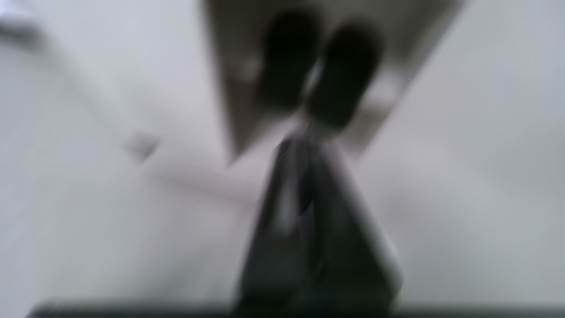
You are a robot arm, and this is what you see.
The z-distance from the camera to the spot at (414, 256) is 68.6 centimetres.
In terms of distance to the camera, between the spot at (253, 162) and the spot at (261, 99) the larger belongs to the spot at (253, 162).
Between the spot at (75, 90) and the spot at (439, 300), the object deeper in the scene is the spot at (75, 90).
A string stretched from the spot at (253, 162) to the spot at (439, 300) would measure 52.6 centimetres.
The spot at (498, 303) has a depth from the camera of 65.2 centimetres.
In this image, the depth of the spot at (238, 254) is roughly 68.2 centimetres.
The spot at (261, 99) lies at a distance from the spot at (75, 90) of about 77.7 centimetres.
